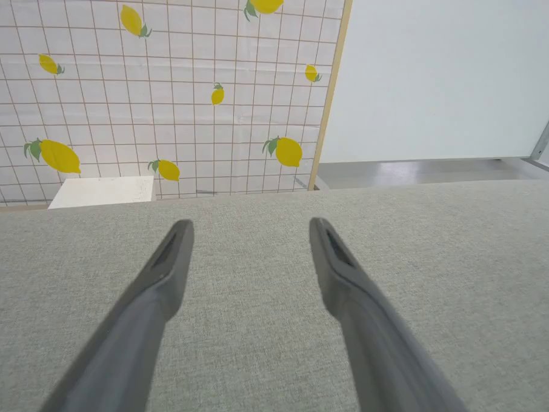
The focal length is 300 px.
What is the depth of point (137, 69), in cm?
65.1
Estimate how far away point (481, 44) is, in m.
0.96
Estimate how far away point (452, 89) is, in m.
1.04
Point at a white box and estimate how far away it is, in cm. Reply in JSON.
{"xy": [105, 191], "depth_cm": 72.3}
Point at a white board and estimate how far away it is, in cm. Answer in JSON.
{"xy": [459, 79], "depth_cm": 102.0}
